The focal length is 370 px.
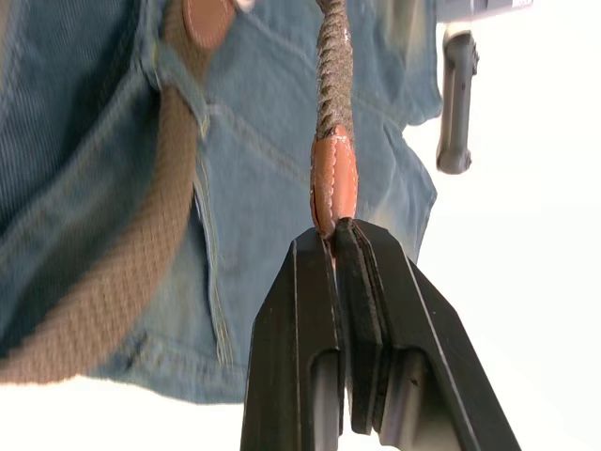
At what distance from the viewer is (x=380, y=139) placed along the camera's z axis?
0.339 m

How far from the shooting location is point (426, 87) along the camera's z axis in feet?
1.459

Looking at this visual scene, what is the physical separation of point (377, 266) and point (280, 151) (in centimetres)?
17.4

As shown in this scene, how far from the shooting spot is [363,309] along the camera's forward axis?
0.063m

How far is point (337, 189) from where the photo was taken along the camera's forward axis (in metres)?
0.091

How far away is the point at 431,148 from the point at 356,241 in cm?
49.9

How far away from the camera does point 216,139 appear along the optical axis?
0.188 meters

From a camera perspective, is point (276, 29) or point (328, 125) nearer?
point (328, 125)

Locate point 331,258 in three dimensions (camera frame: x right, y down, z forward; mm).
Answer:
(7, 8, 77)

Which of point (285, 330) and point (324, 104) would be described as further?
point (324, 104)

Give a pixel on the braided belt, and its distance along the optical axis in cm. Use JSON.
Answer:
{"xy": [333, 179], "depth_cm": 9.1}

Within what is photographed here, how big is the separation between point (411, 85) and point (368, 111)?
0.098 metres

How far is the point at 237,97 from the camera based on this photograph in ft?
0.652

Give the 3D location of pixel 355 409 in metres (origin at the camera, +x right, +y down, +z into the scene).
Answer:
(0.010, 0.033, 0.065)

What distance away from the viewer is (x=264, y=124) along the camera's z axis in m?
0.220

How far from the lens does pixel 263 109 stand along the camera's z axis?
0.219 m

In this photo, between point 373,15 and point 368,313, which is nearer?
point 368,313
